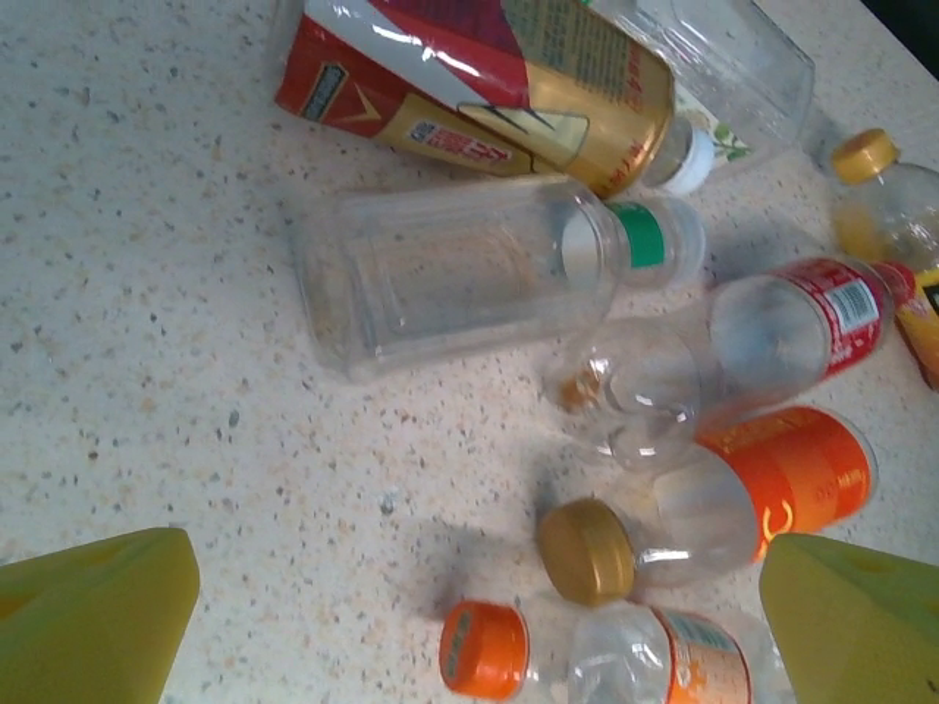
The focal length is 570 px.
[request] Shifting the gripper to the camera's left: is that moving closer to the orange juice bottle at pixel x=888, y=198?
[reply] no
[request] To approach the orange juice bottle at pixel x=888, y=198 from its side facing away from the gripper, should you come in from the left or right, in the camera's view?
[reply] right
